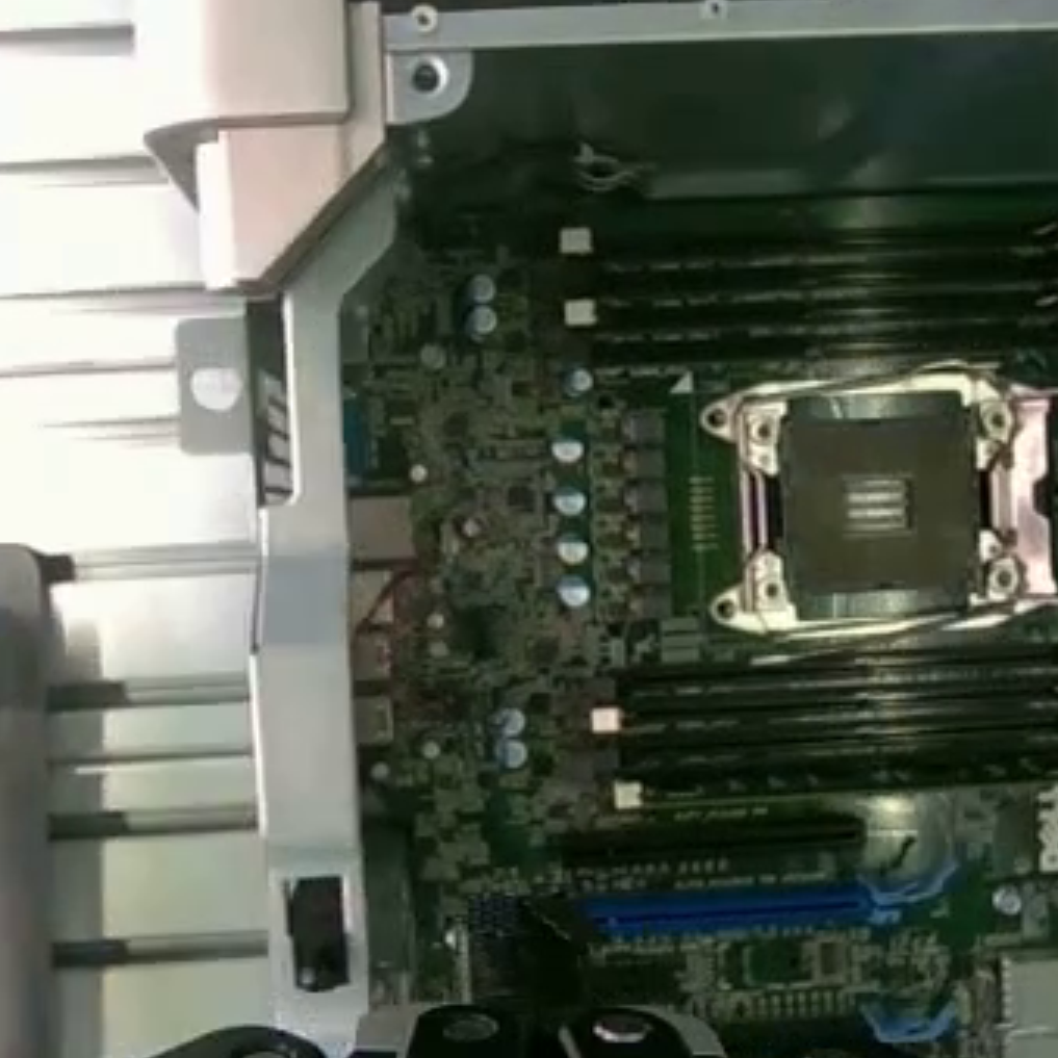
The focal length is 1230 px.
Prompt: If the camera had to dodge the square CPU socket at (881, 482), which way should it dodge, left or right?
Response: left

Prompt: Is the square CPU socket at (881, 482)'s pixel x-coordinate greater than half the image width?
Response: yes

